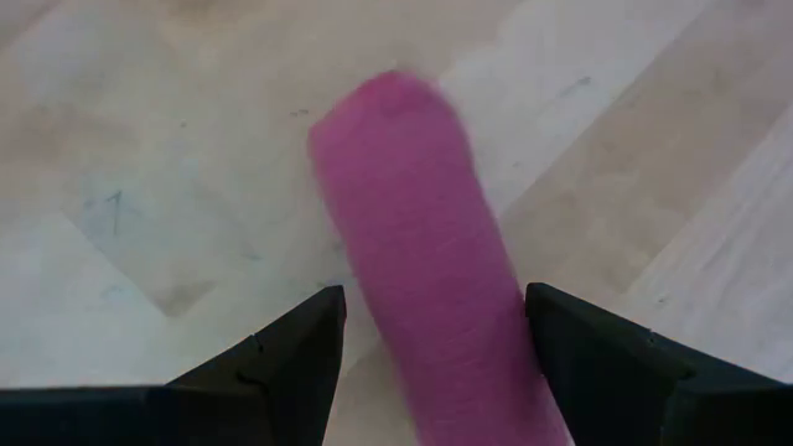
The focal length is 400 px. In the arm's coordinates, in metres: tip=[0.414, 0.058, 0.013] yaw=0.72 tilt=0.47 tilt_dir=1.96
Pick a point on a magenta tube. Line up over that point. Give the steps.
Magenta tube: at (426, 273)
Spot straight below the gripper: (436, 297)
Offset right in the image ~ -0.003 m
Offset up in the image ~ 0.007 m
Image right, in the arm's axes = (cos(yaw), sin(yaw)) = (cos(0.72), sin(0.72)) = (0.752, 0.659)
Image up, in the arm's axes = (-sin(yaw), cos(yaw)) = (-0.659, 0.752)
Move = offset right * image right + offset up * image up = -0.003 * (0.752, 0.659) + 0.007 * (-0.659, 0.752) = (-0.007, 0.003) m
New position = tip + move = (0.414, 0.058) + (-0.007, 0.003) = (0.407, 0.061) m
Distance to move = sqrt((-0.007)**2 + 0.003**2) = 0.008 m
Lined up before the move (within 0.02 m)? 0.008 < 0.02, so yes
